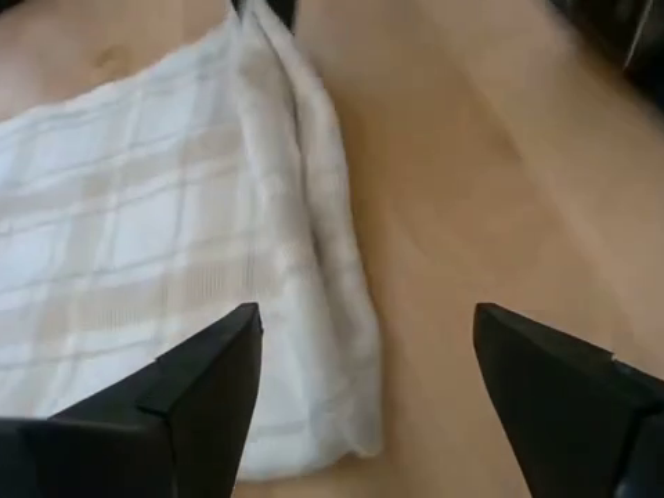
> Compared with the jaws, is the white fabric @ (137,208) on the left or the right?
Left.
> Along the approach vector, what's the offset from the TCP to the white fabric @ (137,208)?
Approximately 12.3 cm.
